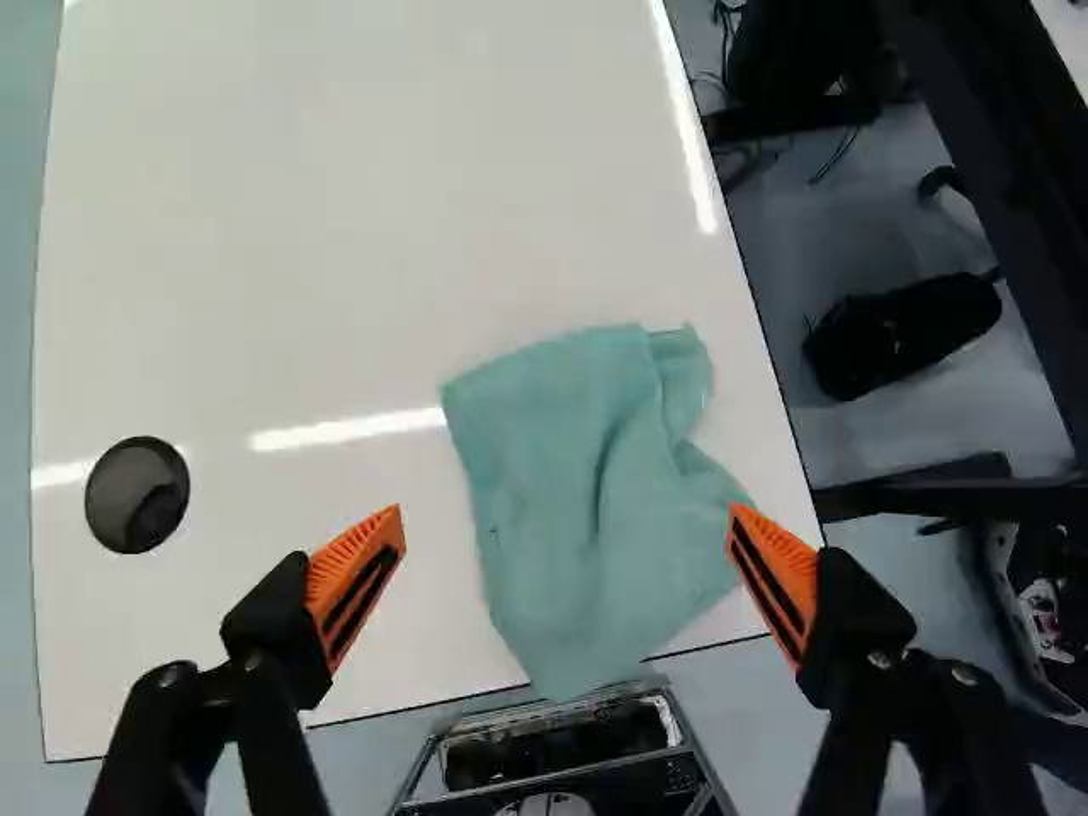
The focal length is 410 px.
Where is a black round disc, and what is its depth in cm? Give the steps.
Pixel: (138, 485)
Edges: (137, 437), (137, 553)
Size in pixels = 553 - 437 = 116 px
True size ≈ 9.0 cm
Distance = focal length * true size / size in pixels = 410 * 9.0 / 116 = 31.8 cm
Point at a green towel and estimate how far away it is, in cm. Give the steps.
Pixel: (599, 509)
Edges: (559, 339), (646, 655)
Size in pixels = sqrt((646 - 559)^2 + (655 - 339)^2) = 328 px
True size ≈ 22.8 cm
Distance = focal length * true size / size in pixels = 410 * 22.8 / 328 = 28.5 cm
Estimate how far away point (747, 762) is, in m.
0.973
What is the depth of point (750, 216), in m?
1.214
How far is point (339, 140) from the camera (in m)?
0.354
